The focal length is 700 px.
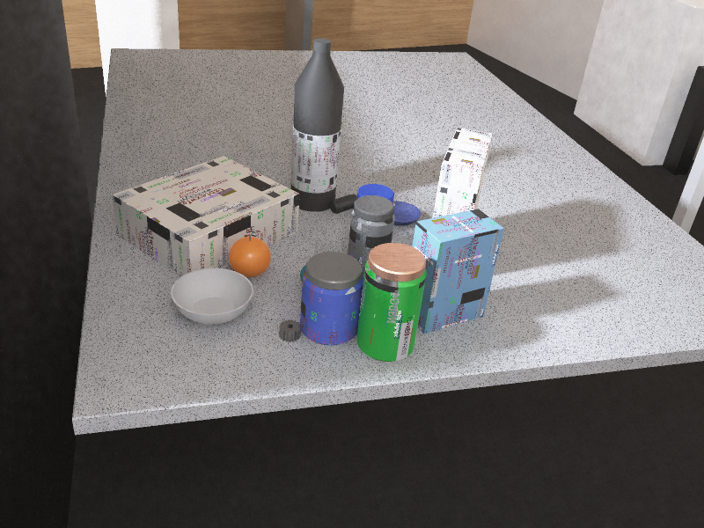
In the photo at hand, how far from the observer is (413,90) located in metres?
1.974

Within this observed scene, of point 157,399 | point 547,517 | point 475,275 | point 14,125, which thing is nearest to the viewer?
point 157,399

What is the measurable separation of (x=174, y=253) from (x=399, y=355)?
0.395 metres

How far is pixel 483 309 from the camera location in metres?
1.090

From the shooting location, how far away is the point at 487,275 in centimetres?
105.1

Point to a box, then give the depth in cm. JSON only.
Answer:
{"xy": [456, 267], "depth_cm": 100.7}

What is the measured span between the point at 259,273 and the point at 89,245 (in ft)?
4.320

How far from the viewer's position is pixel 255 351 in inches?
38.85

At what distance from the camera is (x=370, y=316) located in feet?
3.134

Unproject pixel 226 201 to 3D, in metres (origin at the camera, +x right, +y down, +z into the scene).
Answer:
(-0.211, -0.106, 1.180)

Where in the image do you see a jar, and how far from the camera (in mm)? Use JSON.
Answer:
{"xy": [331, 297], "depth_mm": 958}

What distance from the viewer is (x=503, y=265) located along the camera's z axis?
1.235m

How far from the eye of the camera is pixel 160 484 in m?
1.593

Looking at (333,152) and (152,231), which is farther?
(333,152)

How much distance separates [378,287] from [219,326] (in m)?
0.259

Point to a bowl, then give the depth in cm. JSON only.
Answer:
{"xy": [212, 295], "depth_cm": 107.8}

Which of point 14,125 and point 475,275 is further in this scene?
point 14,125

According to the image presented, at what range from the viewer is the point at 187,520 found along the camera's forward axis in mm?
1521

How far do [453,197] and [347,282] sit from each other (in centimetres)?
25.8

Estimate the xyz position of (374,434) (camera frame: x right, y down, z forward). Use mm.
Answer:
(57, 431, 1776)
